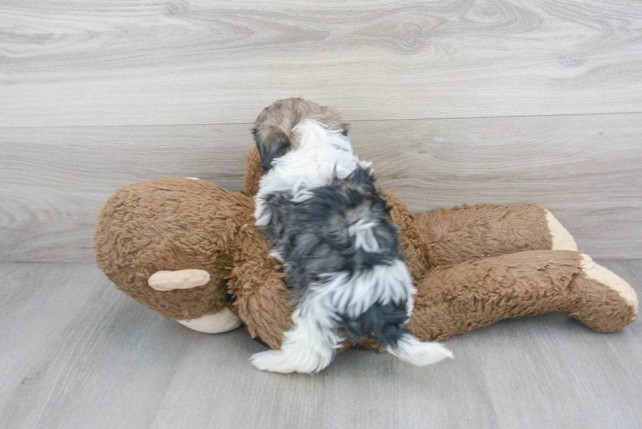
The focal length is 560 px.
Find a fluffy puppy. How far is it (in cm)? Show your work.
Pixel: (331, 242)
Edge pixels: (289, 98), (358, 340)
Size in the image = √((358 − 289)² + (340 − 98)²) = 252 px
Real size ≈ 27.4 cm
Depth = focal length × real size / size in the image = 560 × 27.4 / 252 = 60.9 cm
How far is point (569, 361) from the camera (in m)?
0.665
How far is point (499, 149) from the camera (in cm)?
76.9
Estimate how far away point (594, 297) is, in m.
0.669
